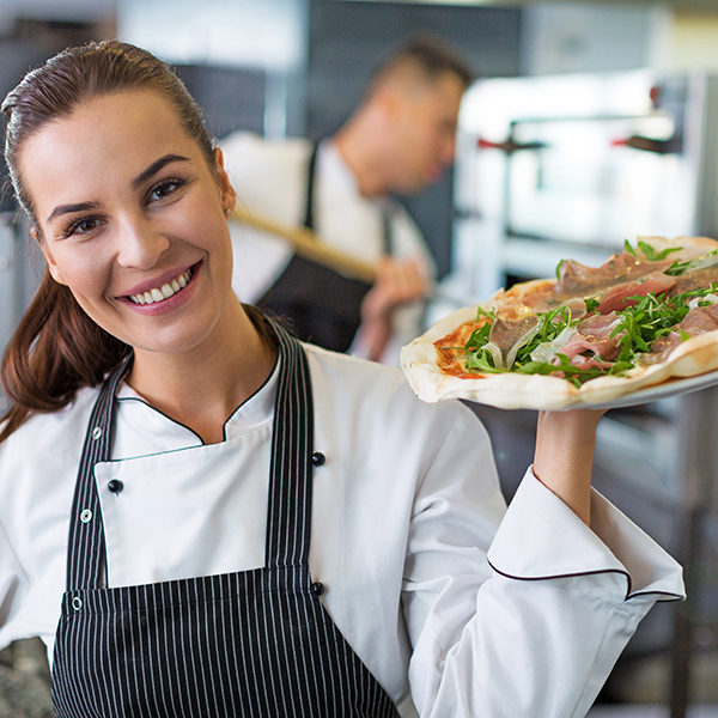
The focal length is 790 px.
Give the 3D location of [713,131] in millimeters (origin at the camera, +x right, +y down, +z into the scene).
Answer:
(1005, -646, 2238)

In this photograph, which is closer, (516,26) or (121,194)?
(121,194)

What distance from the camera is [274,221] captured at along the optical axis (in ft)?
8.17

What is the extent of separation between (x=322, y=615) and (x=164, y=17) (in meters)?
2.01

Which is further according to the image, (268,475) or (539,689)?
(268,475)

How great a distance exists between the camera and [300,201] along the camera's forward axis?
2.51 m

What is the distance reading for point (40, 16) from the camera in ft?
7.32

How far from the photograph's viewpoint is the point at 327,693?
41.7 inches

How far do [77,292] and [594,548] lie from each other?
2.36 ft

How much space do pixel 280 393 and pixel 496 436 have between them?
4.97 ft

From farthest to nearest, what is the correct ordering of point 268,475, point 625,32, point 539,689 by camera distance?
point 625,32 > point 268,475 > point 539,689

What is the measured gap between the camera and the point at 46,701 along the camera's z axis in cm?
132

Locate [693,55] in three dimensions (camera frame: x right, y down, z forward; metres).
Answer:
(1.76, -1.60, 4.16)

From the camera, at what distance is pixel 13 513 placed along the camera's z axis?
1188mm

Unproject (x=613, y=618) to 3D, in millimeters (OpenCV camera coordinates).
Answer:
(304, 309, 943)

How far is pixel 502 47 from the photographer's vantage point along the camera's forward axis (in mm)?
2689

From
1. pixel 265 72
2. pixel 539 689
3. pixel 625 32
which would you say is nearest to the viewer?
pixel 539 689

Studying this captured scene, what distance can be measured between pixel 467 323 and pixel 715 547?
162 cm

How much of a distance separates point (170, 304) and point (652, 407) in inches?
71.6

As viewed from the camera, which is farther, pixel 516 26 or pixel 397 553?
pixel 516 26

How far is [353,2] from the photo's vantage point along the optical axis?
8.25 ft

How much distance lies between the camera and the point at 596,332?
2.88 ft

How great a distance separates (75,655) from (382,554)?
44cm
